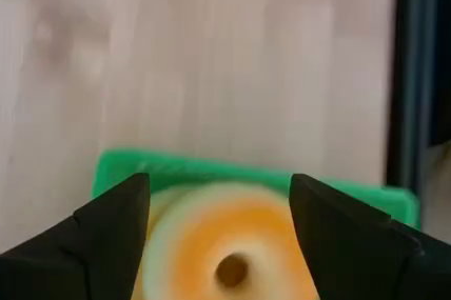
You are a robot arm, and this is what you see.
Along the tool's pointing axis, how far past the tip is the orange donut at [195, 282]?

0.9 in from the fingertips.

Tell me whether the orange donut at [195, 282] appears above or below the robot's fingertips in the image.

The orange donut at [195, 282] appears below the robot's fingertips in the image.

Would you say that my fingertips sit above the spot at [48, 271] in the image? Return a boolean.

True.

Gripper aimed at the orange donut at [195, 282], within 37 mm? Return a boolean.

false

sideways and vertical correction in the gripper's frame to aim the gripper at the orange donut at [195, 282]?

It's 0.3 in to the left and 2.3 in down.

